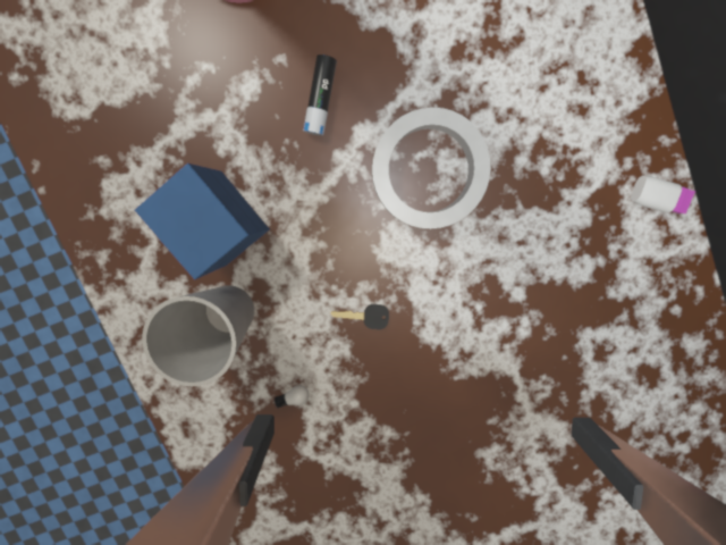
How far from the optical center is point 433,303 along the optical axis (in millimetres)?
425

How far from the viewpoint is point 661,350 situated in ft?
1.42

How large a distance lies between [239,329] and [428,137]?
239 millimetres

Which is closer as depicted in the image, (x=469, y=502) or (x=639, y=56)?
(x=639, y=56)

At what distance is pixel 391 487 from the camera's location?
0.46 metres

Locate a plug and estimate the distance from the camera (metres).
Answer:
[661,195], 0.393 metres

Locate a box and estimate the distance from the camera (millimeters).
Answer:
[202, 219], 332 millimeters

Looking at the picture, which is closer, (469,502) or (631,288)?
(631,288)

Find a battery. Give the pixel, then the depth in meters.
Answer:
(320, 94), 0.378 meters

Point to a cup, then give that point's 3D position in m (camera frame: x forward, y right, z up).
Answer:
(197,334), at (0.396, -0.151, -0.056)

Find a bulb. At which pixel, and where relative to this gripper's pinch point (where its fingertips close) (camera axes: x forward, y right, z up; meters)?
(293, 396), offset (0.276, -0.088, -0.070)

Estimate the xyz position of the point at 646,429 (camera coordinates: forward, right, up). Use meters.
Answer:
(0.446, 0.291, -0.162)

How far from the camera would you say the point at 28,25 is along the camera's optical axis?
38.6 centimetres

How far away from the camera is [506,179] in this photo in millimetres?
407

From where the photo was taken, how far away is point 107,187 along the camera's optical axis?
0.41m

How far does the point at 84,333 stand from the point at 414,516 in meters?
0.97

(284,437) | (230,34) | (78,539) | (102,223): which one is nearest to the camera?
(230,34)

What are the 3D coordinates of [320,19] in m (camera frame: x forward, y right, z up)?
(0.385, -0.038, 0.224)

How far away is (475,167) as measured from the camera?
382mm

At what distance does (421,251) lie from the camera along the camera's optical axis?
1.369 feet

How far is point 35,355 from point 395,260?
1.10 meters

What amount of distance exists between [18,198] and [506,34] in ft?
3.74

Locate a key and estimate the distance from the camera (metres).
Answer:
[368,316], 0.424 metres
